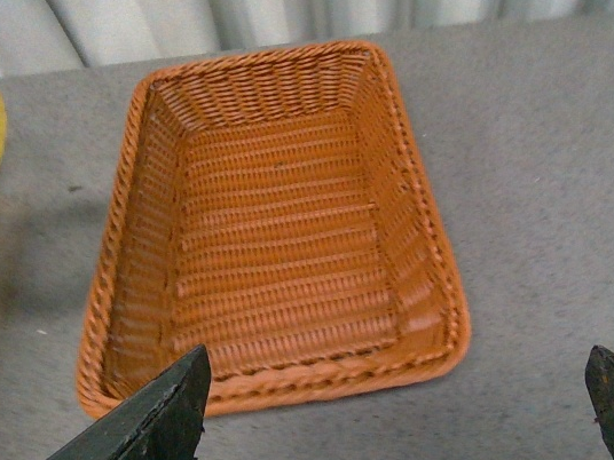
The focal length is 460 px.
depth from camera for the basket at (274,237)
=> About 0.392 metres from the camera.
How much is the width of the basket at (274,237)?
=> The basket at (274,237): about 0.241 metres.
